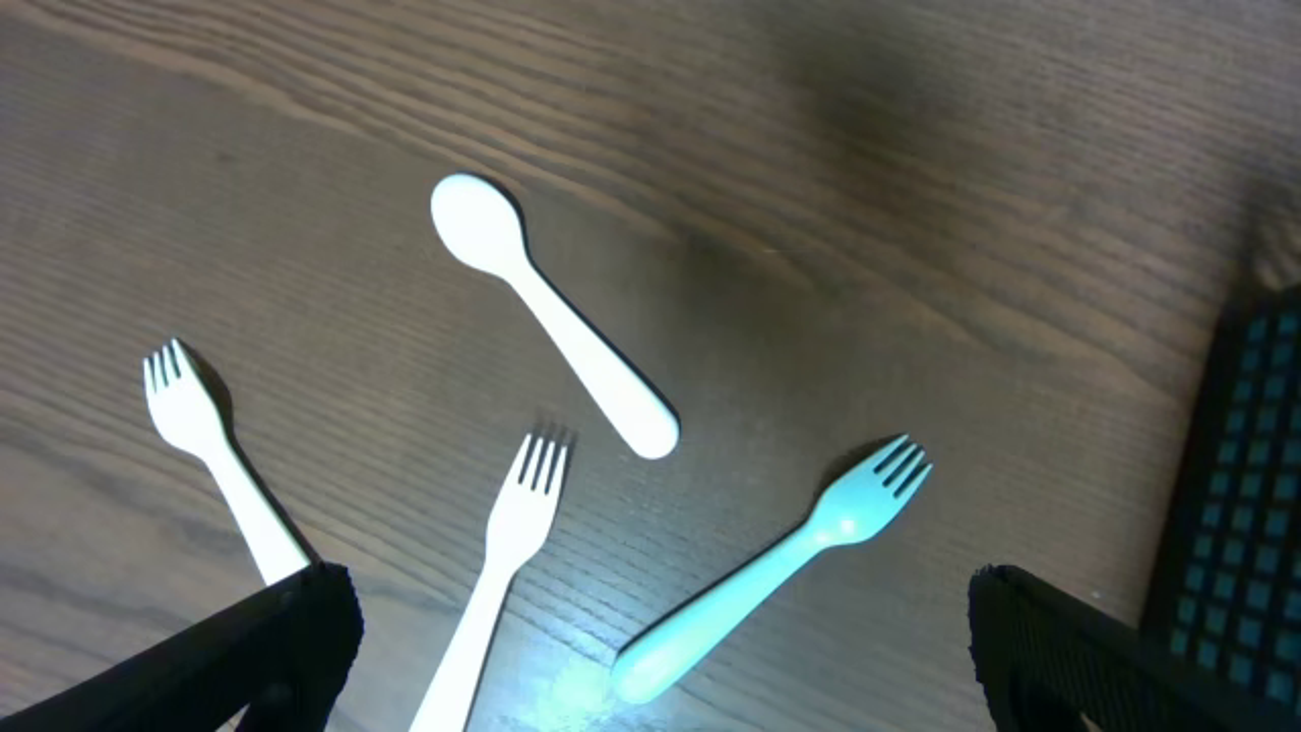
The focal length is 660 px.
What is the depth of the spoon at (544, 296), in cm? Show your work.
Physical span ≈ 15.8 cm
Endpoints: (439, 182), (677, 439)
Span in the image = sqrt((677 - 439)^2 + (439 - 182)^2) = 350 px
Distance from the camera = focal length * physical span / span in the image = 660 * 15.8 / 350 = 29.8 cm
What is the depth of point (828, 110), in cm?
29.6
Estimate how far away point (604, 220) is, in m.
0.30
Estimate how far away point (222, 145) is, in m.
0.31
